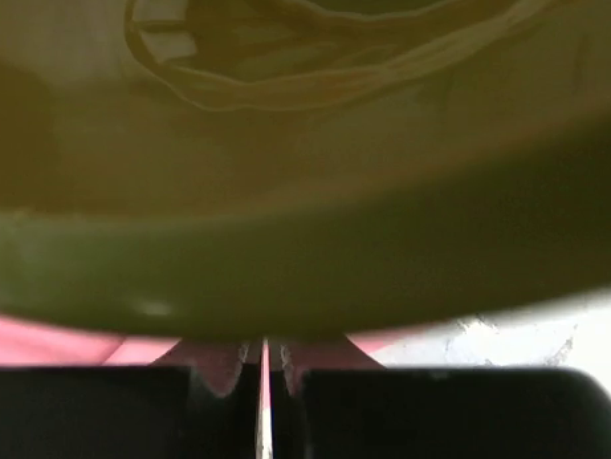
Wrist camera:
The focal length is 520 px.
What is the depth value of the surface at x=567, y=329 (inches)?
8.0

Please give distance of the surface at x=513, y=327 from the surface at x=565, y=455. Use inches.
7.5

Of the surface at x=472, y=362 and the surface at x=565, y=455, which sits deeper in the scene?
surface at x=472, y=362

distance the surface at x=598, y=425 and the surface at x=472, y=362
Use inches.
7.8

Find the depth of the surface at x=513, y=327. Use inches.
8.2

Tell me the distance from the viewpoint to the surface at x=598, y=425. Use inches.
1.3

